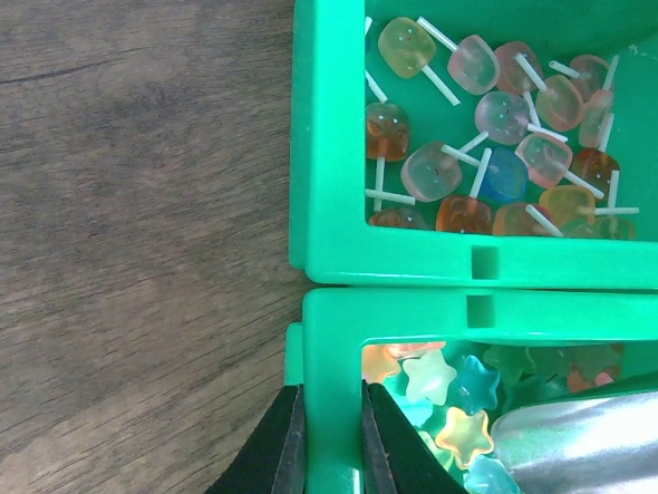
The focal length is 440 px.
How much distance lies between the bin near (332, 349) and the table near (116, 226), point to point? Looks like 99 millimetres.
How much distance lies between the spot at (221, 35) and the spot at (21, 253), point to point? Looks like 102 millimetres.
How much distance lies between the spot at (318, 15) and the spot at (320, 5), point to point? Looks like 2 millimetres.
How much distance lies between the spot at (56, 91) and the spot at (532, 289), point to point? Looks like 155 millimetres.
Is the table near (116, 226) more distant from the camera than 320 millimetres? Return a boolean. False
